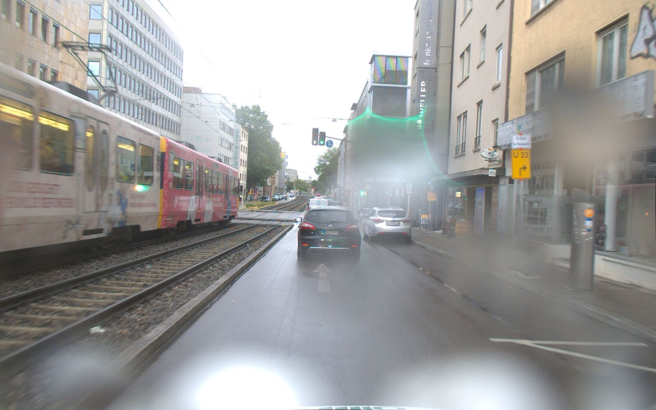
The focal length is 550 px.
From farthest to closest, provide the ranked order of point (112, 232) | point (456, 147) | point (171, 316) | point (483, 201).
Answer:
point (456, 147) > point (483, 201) > point (112, 232) > point (171, 316)

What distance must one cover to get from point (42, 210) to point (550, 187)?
46.7 feet

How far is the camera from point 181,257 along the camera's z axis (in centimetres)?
1577

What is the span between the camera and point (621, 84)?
10.6 m

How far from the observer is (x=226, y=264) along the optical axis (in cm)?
1418

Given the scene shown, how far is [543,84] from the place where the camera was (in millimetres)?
16904

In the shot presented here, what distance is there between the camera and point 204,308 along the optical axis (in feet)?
26.0

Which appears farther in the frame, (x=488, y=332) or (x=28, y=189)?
(x=28, y=189)

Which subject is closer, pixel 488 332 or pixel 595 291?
pixel 488 332

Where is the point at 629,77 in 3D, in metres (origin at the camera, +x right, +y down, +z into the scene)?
(6.24, -2.50, 11.64)

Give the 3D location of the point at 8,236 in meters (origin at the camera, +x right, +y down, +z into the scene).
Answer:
(-5.37, 0.55, 9.11)

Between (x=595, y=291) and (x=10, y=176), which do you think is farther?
(x=595, y=291)

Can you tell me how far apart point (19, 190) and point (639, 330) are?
9.71 meters

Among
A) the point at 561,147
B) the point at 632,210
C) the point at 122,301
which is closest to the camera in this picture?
the point at 122,301

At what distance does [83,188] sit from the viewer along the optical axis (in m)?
11.9

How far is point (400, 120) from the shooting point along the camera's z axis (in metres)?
61.4

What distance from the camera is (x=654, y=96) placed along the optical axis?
9.73 meters

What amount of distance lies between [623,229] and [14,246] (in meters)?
12.6

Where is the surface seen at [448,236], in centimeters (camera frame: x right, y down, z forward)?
(593, 171, 2853)

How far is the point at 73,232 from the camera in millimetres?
11599

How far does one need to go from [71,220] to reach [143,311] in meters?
4.81

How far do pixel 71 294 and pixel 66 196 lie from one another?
2.91 m

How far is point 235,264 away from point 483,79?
1464cm
